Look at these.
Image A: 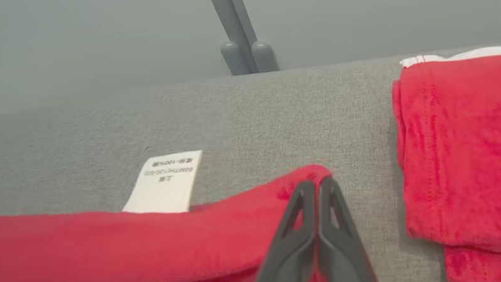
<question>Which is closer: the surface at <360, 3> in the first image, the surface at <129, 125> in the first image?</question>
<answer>surface at <129, 125> in the first image</answer>
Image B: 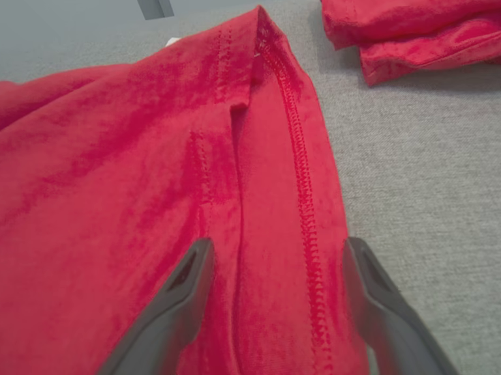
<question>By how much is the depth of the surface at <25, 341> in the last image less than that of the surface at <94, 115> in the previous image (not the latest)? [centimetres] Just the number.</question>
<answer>24.8</answer>
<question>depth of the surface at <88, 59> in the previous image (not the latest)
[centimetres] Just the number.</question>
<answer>74.4</answer>
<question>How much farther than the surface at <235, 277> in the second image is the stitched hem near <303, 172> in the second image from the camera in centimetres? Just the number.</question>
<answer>2.5</answer>
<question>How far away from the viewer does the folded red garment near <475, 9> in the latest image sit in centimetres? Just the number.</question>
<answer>13.8</answer>
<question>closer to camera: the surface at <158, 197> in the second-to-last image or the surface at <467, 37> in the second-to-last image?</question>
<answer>surface at <158, 197> in the second-to-last image</answer>
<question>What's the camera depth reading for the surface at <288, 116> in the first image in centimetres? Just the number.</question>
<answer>25.2</answer>
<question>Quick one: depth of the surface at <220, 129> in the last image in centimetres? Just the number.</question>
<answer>14.2</answer>
